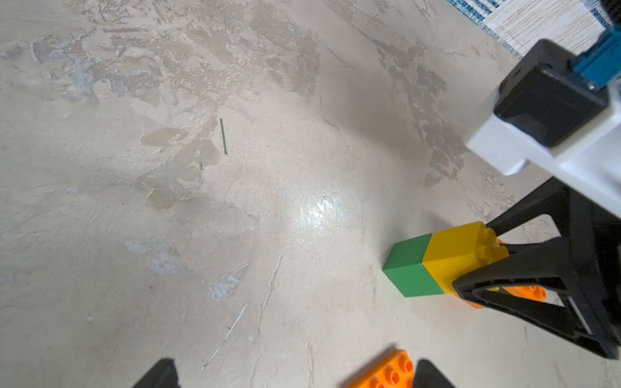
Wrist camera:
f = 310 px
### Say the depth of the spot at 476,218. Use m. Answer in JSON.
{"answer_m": 0.359}

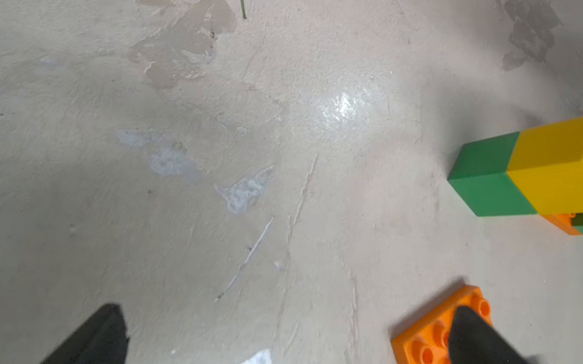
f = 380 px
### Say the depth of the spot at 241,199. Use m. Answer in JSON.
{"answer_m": 0.179}

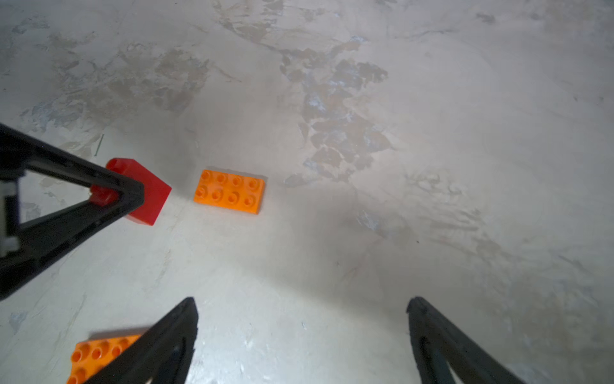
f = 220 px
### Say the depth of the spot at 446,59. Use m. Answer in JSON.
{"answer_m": 0.255}

